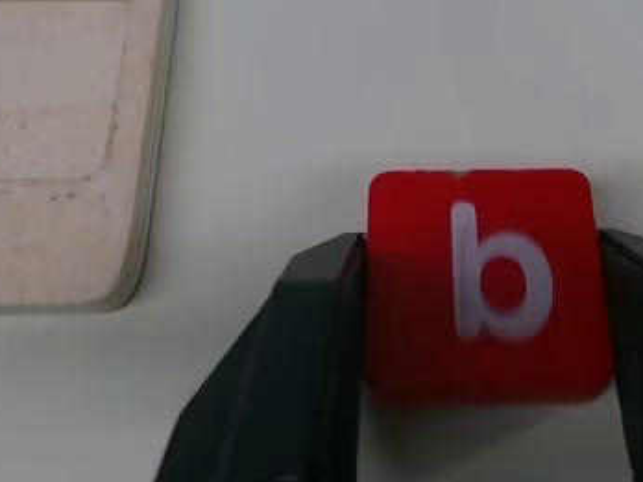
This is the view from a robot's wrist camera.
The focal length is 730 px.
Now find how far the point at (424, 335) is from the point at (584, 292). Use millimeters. 21 millimeters
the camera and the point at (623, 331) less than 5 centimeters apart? No
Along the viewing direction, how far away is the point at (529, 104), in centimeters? 11.8 centimeters
